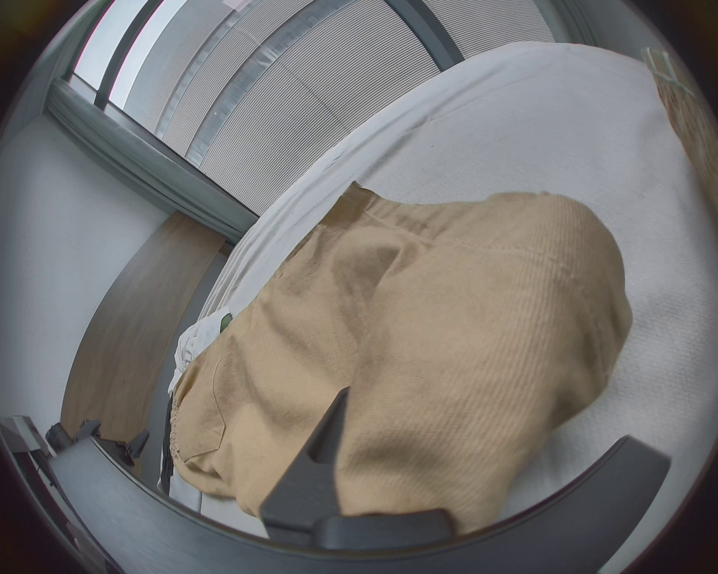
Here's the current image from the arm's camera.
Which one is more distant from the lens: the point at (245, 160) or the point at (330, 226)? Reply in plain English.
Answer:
Looks like the point at (245, 160).
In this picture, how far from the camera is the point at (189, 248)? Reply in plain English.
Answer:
Looks like 88.1 cm.
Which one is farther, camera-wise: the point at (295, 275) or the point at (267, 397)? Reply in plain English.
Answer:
The point at (295, 275) is deeper.
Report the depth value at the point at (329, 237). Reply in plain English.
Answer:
It's 23.6 cm away.
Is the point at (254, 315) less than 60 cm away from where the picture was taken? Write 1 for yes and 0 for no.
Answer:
1
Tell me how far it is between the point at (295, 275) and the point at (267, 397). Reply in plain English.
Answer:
Approximately 13.9 cm.
